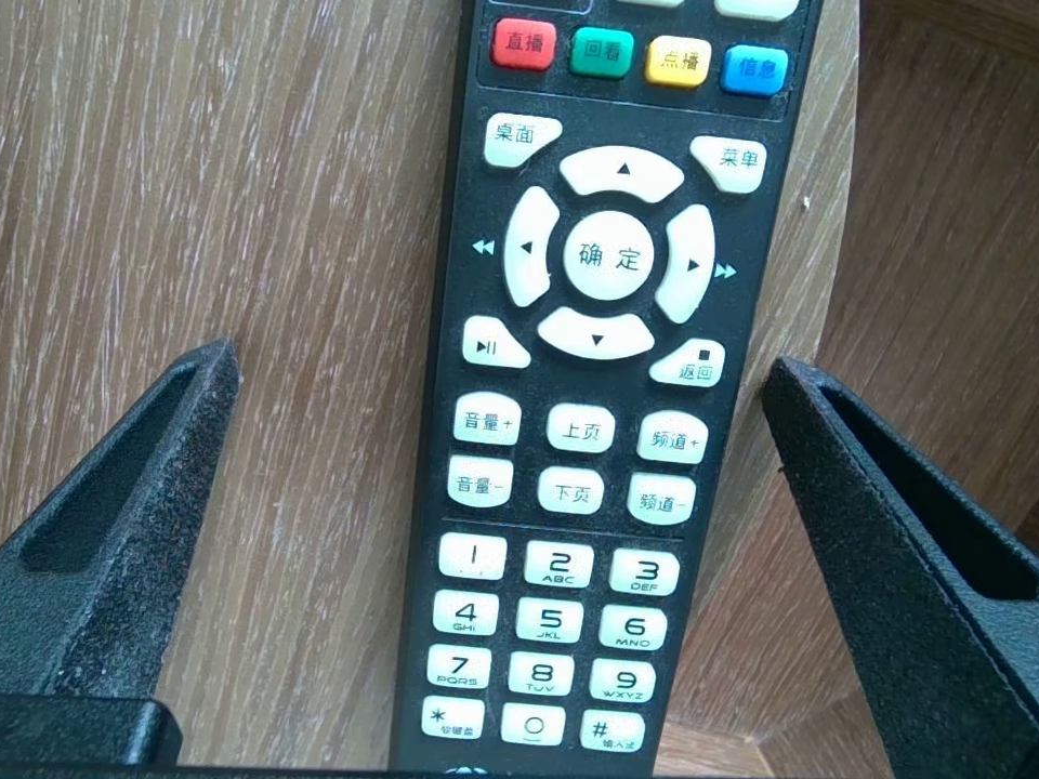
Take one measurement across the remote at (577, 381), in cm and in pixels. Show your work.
Physical size ≈ 4.9 cm
Edge pixels: (428, 367), (735, 397)
Size in pixels = √((735 - 428)² + (397 - 367)²) = 308 px
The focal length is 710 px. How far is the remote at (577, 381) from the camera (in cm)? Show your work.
Distance from the camera = focal length × physical size / size in pixels = 710 × 4.9 / 308 = 11.3 cm
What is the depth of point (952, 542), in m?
0.086
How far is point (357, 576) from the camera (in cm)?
14.8
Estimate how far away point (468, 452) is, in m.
0.116
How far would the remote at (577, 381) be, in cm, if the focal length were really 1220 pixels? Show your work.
Distance from the camera = focal length × physical size / size in pixels = 1220 × 4.9 / 308 = 19.4 cm
